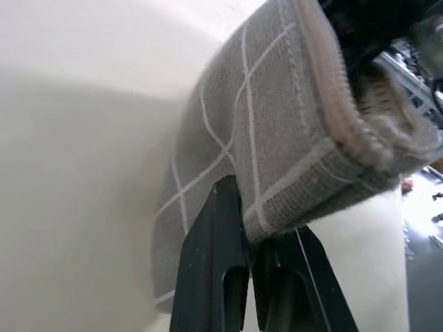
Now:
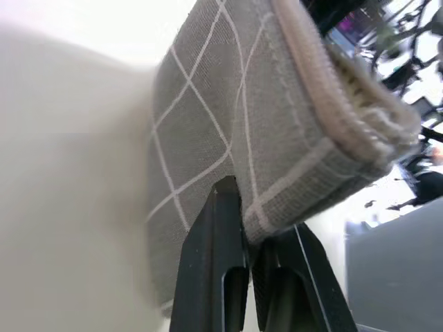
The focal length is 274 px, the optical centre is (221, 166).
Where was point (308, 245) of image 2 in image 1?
on the gripper
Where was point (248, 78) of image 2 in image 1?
moved
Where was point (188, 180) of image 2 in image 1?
moved
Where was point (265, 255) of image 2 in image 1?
on the gripper
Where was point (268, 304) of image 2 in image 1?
on the gripper
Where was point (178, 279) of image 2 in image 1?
on the gripper
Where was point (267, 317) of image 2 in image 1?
on the gripper
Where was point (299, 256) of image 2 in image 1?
on the gripper
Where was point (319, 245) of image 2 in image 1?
on the gripper
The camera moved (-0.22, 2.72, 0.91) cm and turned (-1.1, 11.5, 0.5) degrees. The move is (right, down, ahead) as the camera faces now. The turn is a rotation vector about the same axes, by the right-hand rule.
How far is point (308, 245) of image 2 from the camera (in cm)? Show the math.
Match in image 1: it moves with the camera, so can't triangulate
Depth by eye ≈ 6.3 cm
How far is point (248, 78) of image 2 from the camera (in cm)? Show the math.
Match in image 1: it moved, so can't triangulate
Depth by eye ≈ 7.5 cm
